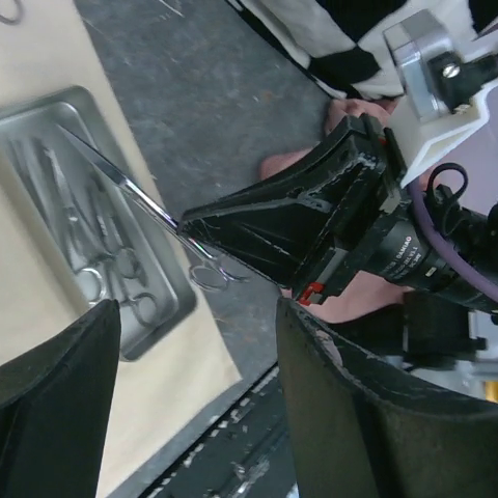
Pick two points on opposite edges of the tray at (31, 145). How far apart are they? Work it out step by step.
Physical span ≈ 21.1 cm
Opposite edges: (27, 103), (156, 341)
Span in the image = sqrt((156 - 27)^2 + (341 - 103)^2) = 271 px
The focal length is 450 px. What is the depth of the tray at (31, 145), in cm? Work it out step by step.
Depth = focal length * physical span / span in the image = 450 * 21.1 / 271 = 35.0 cm
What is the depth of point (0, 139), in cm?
31.8
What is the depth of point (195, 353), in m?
0.40
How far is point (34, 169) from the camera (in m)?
0.33
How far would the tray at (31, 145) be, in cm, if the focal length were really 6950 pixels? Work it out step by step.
Depth = focal length * physical span / span in the image = 6950 * 21.1 / 271 = 541.1 cm
